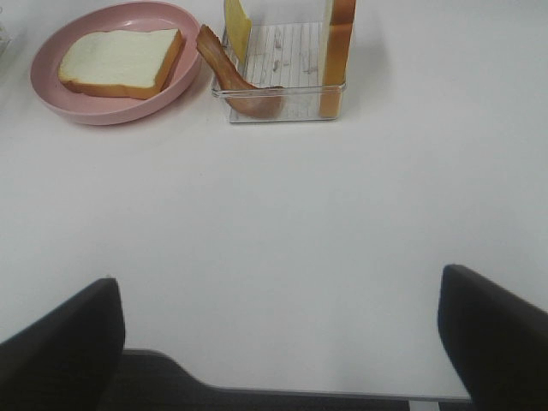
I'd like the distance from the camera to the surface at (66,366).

9.1 cm

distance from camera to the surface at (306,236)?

37.1 cm

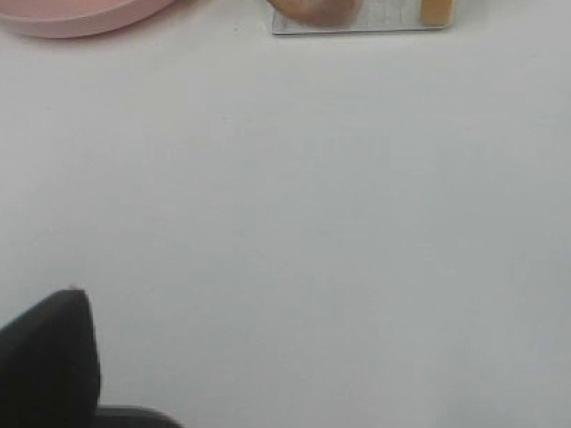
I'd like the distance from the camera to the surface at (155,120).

43.3 cm

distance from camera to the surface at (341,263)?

36.4 cm

